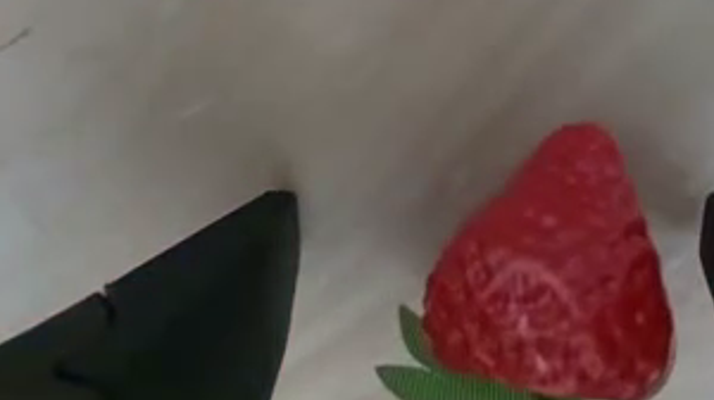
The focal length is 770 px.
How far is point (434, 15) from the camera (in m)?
0.097
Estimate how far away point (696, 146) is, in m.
0.104
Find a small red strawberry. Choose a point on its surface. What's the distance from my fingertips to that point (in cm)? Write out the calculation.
Where the fingertips would meet: pixel (505, 235), depth ≈ 11.0 cm
Small red strawberry: pixel (548, 310), depth ≈ 9.2 cm
Ahead = object depth − fingertip depth = 9.2 − 11.0 = -1.8 cm
Right of the fingertips ≈ 0.4 cm
Down from the fingertips ≈ 0.6 cm
Straight-line distance = √(ahead² + right² + down²) = √((-1.8)² + 0.4² + 0.6²) = 1.9 cm
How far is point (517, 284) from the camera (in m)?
0.093
